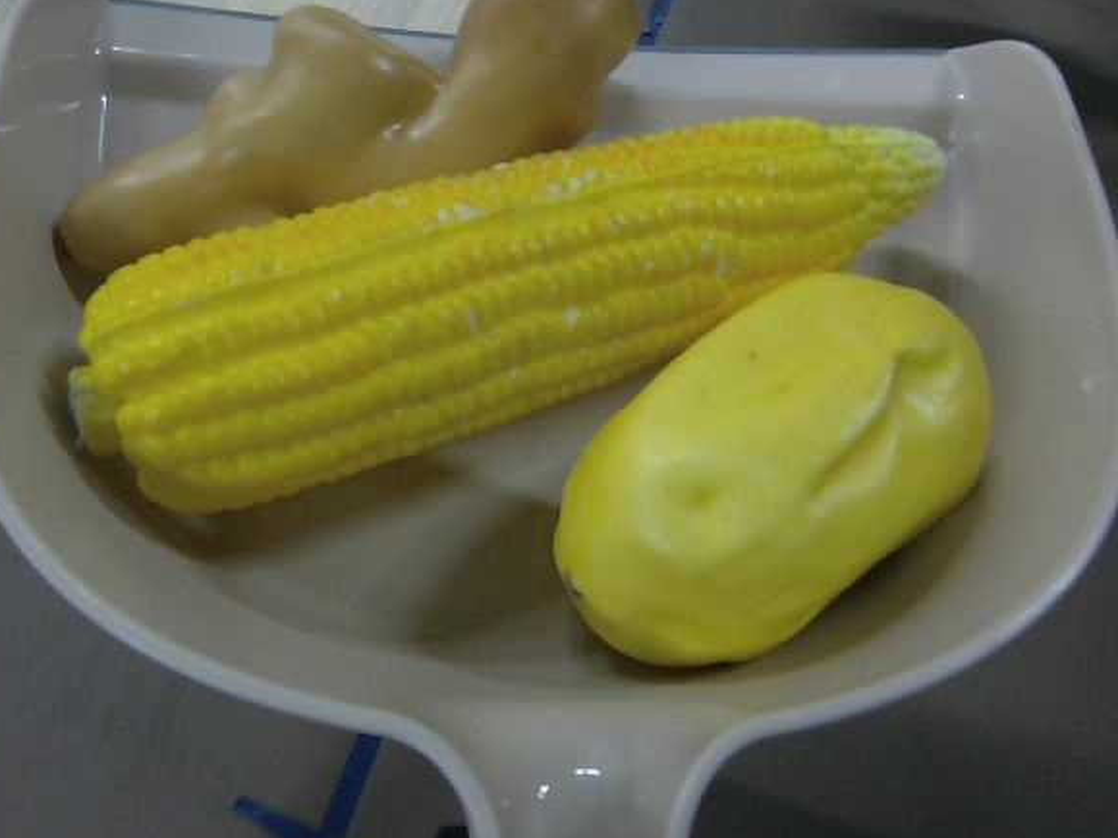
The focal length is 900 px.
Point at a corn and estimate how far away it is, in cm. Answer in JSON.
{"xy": [275, 360], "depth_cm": 16.4}
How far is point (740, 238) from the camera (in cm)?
18.0
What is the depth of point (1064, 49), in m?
0.529
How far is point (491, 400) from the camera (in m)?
0.178
